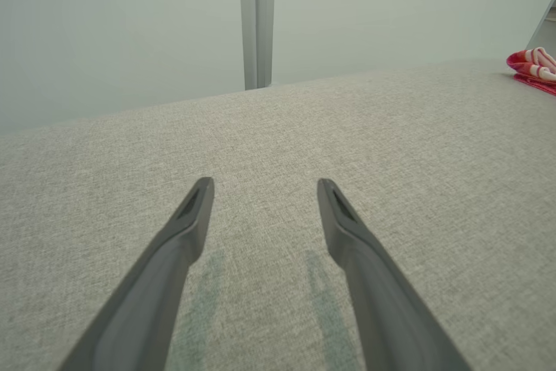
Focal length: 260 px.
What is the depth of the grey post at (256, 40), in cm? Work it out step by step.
True size: about 7.1 cm
Edge pixels: (242, 40), (272, 40)
Apparent size = 272 - 242 = 30 px
Depth = focal length * true size / apparent size = 260 * 7.1 / 30 = 61.5 cm
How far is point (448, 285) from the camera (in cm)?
11.6
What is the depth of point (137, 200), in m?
0.159
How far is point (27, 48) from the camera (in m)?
0.435
